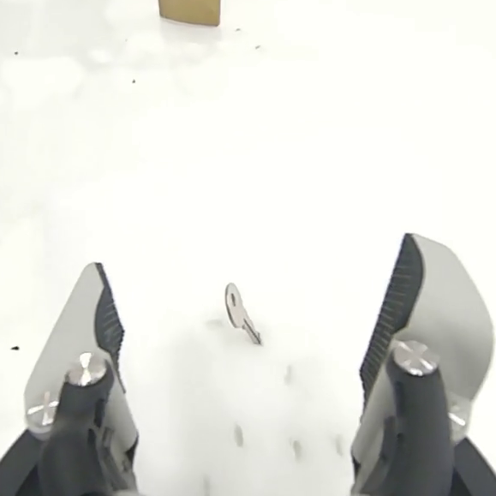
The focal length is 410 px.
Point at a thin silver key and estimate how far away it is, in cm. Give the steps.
Position in the image: (236, 307)
Endpoints: (226, 288), (251, 339)
Size in pixels = √((251 - 226)² + (339 - 288)²) = 57 px
Physical size ≈ 2.7 cm
Distance from the camera = focal length × physical size / size in pixels = 410 × 2.7 / 57 = 19.4 cm
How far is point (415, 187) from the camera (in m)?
0.24
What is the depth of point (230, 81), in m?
0.28
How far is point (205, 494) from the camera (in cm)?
15.9
